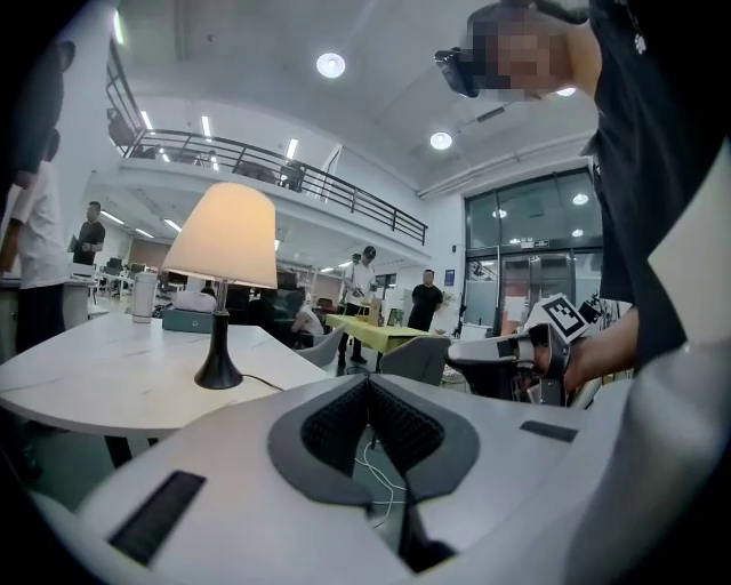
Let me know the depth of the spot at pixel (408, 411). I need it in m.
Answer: 0.072m.
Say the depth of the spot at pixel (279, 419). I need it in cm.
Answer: 5.7cm.
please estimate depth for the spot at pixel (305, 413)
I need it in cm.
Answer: 6.4cm.
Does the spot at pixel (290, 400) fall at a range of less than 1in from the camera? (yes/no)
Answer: No.
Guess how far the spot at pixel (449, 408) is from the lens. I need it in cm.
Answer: 6.4cm.
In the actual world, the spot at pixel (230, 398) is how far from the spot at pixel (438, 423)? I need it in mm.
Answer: 386mm.
